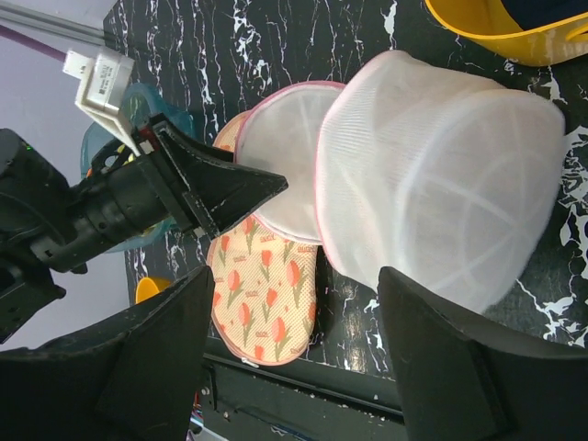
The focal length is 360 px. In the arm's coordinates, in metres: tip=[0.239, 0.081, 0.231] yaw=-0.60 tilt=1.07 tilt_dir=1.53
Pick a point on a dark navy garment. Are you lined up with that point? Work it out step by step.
Dark navy garment: at (531, 14)
Spot straight below the gripper: (402, 252)
Gap right in the picture ≈ 0.046 m
Gap up in the picture ≈ 0.163 m
Picture right, in the arm's axes = (cos(yaw), sin(yaw)) = (cos(-0.60), sin(-0.60)) = (0.825, -0.565)
Picture up, in the arm's axes = (-sin(yaw), cos(yaw)) = (0.565, 0.825)
Move = gap right × picture right + gap up × picture up = 0.046 × (0.825, -0.565) + 0.163 × (0.565, 0.825) = (0.130, 0.108) m
Target = tip + move = (0.239, 0.081) + (0.130, 0.108) = (0.369, 0.189) m
Length of the move = √(0.130² + 0.108²) = 0.169 m
Lined up (within 0.02 m)? 0.169 ≥ 0.02, so no
